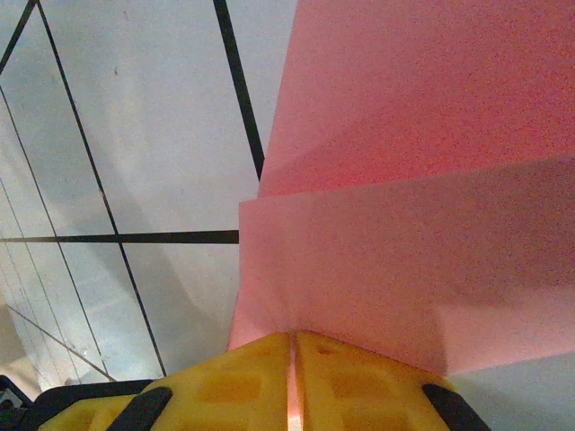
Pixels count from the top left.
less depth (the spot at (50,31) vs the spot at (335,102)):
the spot at (335,102)
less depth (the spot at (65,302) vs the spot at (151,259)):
the spot at (151,259)
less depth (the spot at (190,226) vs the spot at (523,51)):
the spot at (523,51)
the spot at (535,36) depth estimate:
0.043 meters
